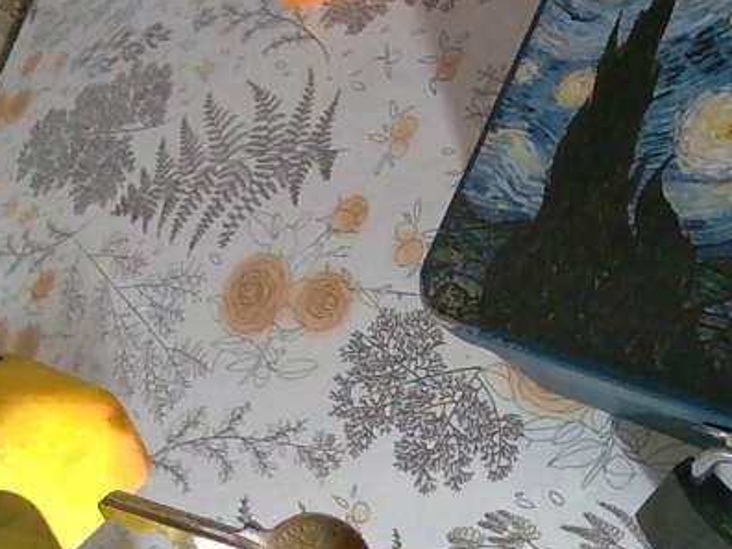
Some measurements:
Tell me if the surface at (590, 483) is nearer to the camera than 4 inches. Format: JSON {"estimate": false}
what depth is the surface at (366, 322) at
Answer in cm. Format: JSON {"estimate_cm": 28.9}
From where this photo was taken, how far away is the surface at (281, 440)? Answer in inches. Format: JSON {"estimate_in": 11.4}
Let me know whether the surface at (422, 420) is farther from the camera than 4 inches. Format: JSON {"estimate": true}
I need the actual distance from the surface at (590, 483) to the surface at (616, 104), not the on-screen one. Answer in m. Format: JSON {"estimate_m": 0.113}
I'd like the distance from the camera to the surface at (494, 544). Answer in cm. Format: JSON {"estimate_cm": 22.8}
